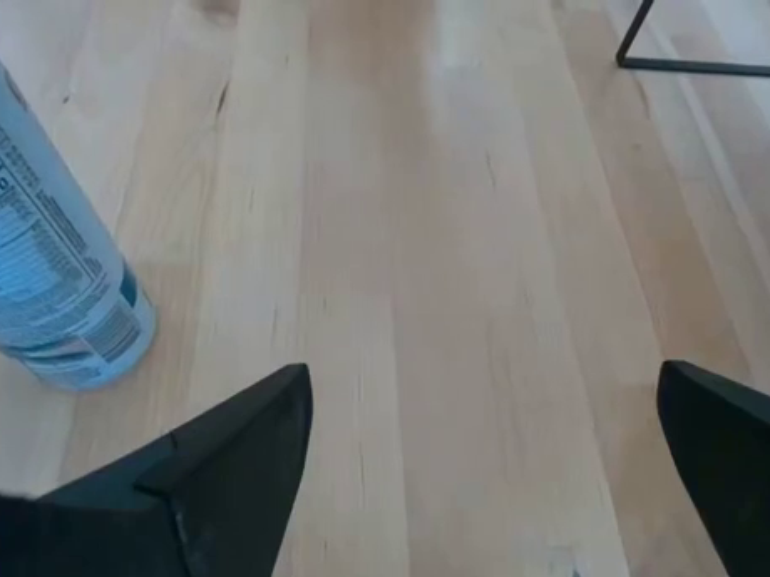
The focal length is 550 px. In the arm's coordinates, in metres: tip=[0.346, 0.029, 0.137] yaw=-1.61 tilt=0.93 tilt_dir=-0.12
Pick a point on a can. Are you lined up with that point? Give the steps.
Can: at (7, 251)
Where the gripper would land if lowered vertically: (420, 525)
Error right in the image ≈ -0.132 m
Error up in the image ≈ 0.053 m
Image right, in the arm's axes = (cos(yaw), sin(yaw)) = (cos(-1.61), sin(-1.61)) = (-0.039, -0.999)
Image up, in the arm's axes = (-sin(yaw), cos(yaw)) = (0.999, -0.039)
Move = error right * image right + error up * image up = -0.132 * (-0.039, -0.999) + 0.053 * (0.999, -0.039) = (0.058, 0.130) m
New position = tip + move = (0.346, 0.029) + (0.058, 0.130) = (0.404, 0.159) m
Distance to move = sqrt(0.058^2 + 0.130^2) = 0.142 m
Lined up (within 0.02 m)? 0.142 >= 0.02, so no
